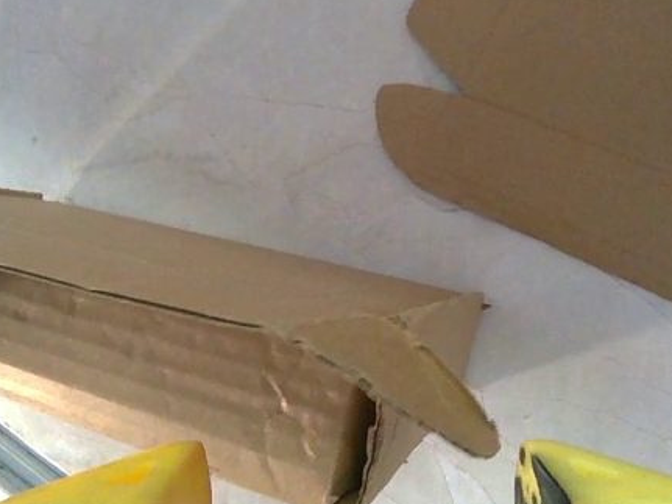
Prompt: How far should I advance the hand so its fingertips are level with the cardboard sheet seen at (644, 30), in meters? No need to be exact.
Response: 0.23 m.

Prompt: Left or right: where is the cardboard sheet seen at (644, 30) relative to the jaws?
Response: Right.

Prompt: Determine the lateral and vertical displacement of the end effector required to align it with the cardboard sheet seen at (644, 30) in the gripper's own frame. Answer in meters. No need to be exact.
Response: Right by 0.13 m, up by 0.04 m.

